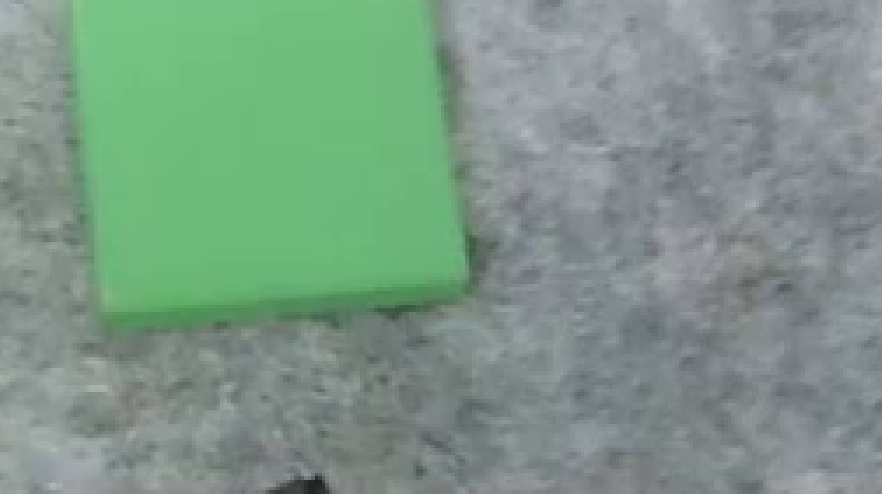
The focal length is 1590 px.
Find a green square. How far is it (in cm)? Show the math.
Location: (271, 127)
Edges: (77, 145), (451, 114)
Size in the image = √((451 − 77)² + (145 − 114)²) = 375 px
True size ≈ 3.7 cm
Depth = focal length × true size ÷ size in the image = 1590 × 3.7 ÷ 375 = 15.7 cm
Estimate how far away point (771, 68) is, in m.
0.18
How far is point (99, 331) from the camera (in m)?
0.15
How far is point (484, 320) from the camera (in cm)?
16.2
